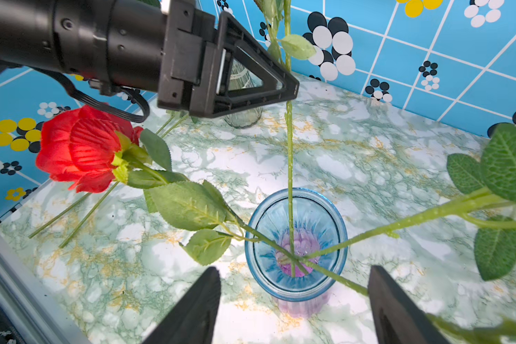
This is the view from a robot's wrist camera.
Picture-wise, is the red rose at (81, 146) up or down from the vase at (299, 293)?
Options: down | up
up
If the robot picked up the red rose, would it need to carry it left or right to reach the vase?
Options: left | right
right
moving the gripper 9 centimeters forward: do the fingertips end up past the vase?
Options: No | Yes
Yes
